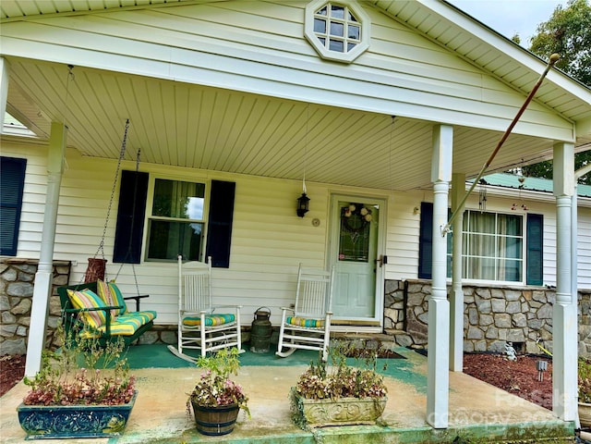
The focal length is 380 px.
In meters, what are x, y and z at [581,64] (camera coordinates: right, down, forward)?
(8.25, -4.54, 10.93)

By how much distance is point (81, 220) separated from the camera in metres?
4.66

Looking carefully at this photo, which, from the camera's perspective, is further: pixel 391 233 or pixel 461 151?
pixel 391 233

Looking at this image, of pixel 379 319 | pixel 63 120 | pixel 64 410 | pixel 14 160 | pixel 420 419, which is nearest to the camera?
pixel 64 410

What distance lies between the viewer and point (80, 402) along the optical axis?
2.26 m

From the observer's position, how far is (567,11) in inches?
432

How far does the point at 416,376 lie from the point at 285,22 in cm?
351

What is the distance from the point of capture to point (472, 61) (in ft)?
9.85

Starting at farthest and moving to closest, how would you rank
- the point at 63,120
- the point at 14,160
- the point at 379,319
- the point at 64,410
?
the point at 379,319 > the point at 14,160 > the point at 63,120 > the point at 64,410

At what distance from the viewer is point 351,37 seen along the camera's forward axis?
2.80 metres

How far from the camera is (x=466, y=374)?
14.0 feet

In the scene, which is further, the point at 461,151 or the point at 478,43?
the point at 461,151

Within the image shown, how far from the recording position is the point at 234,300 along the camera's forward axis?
511cm

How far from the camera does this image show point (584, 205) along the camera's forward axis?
6250 millimetres

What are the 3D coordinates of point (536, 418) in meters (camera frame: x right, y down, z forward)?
(1.89, 1.55, 2.98)

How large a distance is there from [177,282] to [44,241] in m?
1.82

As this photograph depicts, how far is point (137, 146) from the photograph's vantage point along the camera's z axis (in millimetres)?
4215

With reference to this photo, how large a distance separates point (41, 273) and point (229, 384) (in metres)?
1.96

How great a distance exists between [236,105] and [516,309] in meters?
5.33

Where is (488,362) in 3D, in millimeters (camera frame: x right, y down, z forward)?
(2592, 1883, 5098)

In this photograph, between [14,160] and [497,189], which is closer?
[14,160]

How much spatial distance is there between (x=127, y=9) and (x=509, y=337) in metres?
6.32

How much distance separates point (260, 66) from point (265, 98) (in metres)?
0.21
